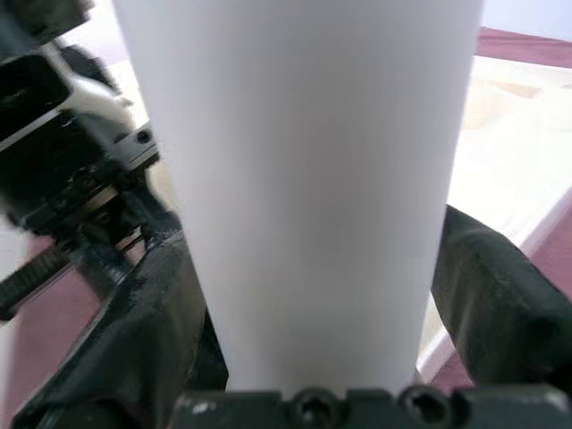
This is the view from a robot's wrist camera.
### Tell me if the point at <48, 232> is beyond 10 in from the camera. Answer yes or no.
no

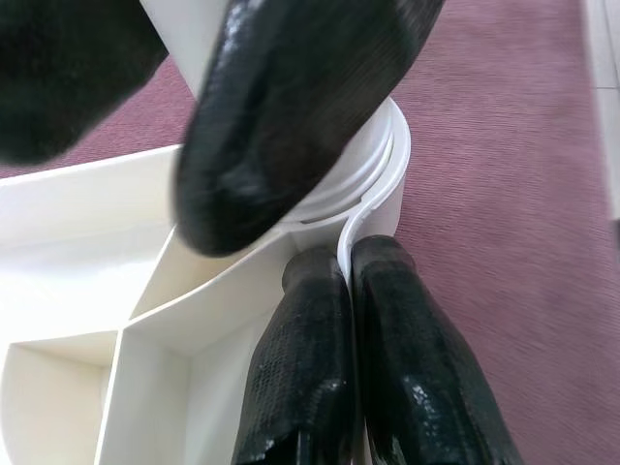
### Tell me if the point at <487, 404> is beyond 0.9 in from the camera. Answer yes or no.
yes

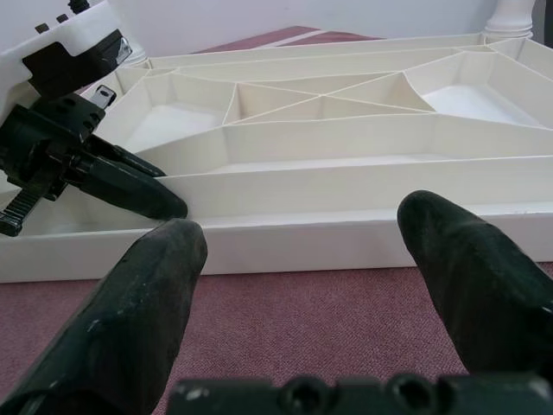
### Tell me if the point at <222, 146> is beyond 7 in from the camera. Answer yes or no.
yes

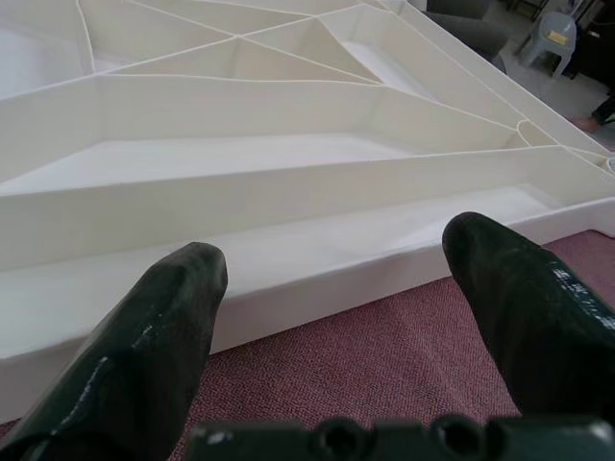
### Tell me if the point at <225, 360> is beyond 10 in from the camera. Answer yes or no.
no

